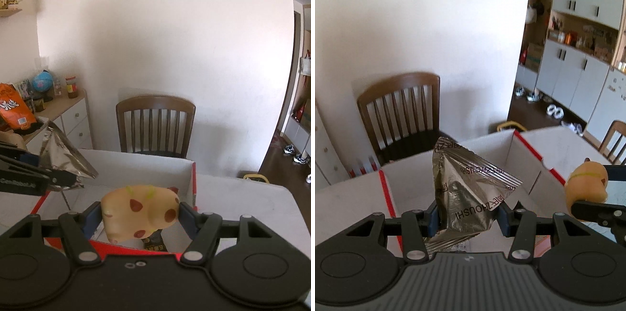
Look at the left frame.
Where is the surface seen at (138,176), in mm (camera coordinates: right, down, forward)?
(-40, 49, 412)

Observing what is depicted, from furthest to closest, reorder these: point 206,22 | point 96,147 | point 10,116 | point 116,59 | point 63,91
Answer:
1. point 96,147
2. point 63,91
3. point 116,59
4. point 206,22
5. point 10,116

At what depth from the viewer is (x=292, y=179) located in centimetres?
162.9

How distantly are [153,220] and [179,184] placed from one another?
29.4cm

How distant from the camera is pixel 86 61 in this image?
0.918 metres

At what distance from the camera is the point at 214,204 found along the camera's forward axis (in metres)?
0.412

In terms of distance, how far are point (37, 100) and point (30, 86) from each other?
20.0 cm

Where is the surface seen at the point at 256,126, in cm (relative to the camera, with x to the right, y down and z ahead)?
(67.0, -19.5, 103.3)

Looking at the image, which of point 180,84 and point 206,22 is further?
point 180,84

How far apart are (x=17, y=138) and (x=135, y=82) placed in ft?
2.324

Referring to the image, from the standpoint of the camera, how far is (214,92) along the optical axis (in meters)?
0.959

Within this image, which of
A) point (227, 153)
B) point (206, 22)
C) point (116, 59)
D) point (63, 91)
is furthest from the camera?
point (227, 153)

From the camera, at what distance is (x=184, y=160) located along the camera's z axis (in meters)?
0.373

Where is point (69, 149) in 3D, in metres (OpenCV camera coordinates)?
(-0.106, -0.008, 0.204)

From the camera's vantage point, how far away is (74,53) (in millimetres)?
888

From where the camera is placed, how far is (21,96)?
31.15 inches

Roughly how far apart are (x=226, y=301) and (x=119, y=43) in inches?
42.38

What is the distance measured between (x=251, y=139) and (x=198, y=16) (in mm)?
837

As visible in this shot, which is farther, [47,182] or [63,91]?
[63,91]

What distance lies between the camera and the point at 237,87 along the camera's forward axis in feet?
2.999

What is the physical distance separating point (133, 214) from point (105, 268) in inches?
2.86

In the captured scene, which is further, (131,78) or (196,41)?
(131,78)

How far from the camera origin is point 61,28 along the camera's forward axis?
782 millimetres
